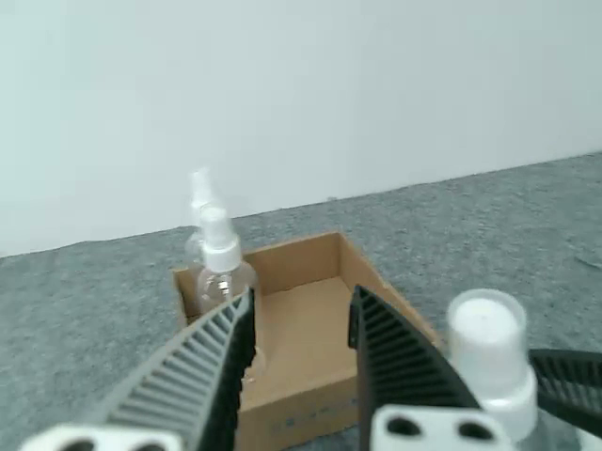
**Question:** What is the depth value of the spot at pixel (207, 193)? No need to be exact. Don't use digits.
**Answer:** Two hundred ninety-four millimetres.

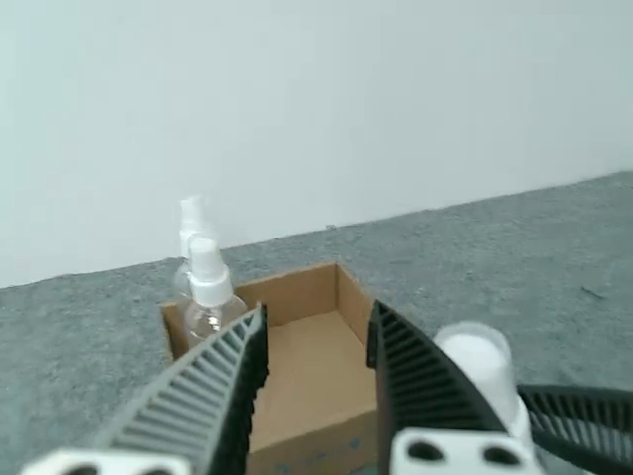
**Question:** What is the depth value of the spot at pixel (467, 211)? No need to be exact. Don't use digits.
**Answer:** Five hundred ninety-nine millimetres.

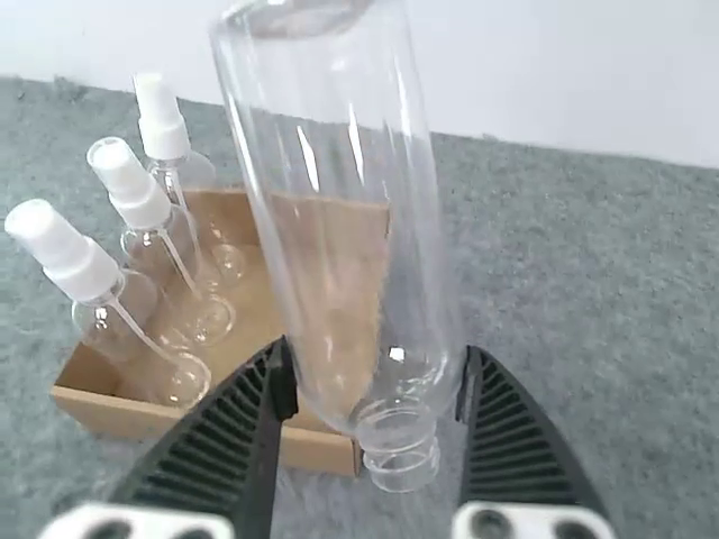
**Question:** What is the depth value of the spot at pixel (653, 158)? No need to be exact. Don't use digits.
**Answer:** Four hundred twenty-three millimetres.

